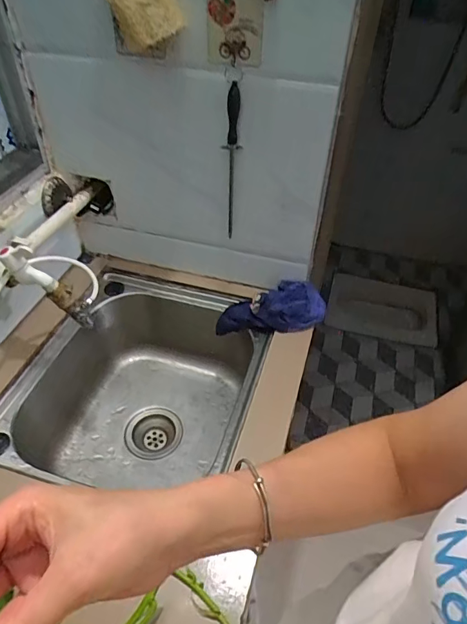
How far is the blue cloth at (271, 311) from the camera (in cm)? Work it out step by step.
Opposite edges: (221, 314), (325, 310)
Physical span ≈ 19.2 cm
Span in pixels = √((325 - 221)² + (314 - 310)²) = 104 px
Focal length ≈ 450 px
Distance from the camera = focal length × physical span / span in pixels = 450 × 19.2 / 104 = 83.1 cm
